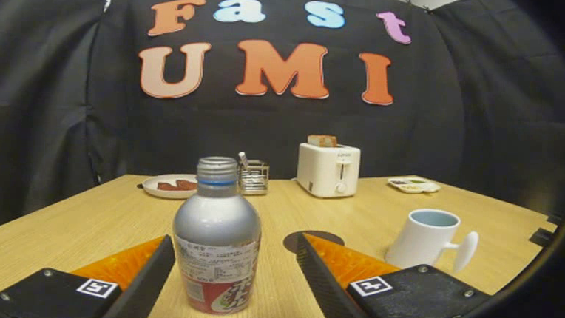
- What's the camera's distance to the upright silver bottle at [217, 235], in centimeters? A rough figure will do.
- approx. 16 centimeters
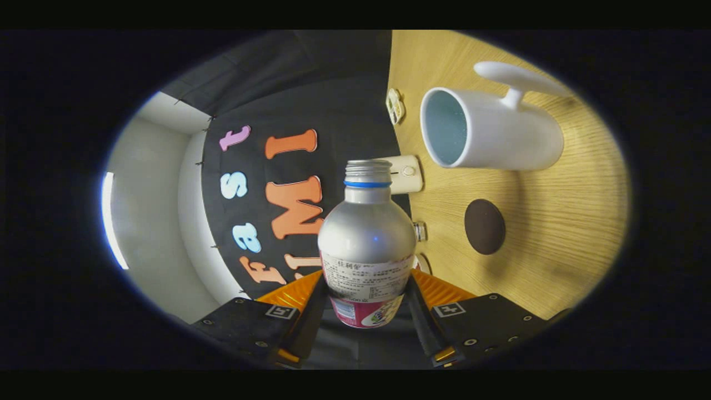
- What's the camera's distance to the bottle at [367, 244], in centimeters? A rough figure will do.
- approx. 9 centimeters
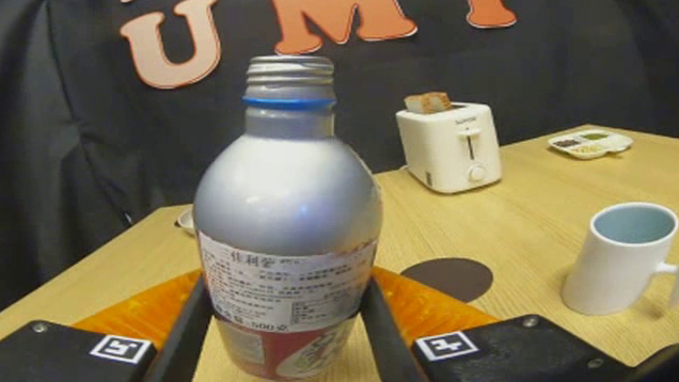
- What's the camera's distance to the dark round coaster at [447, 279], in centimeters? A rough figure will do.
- approx. 36 centimeters
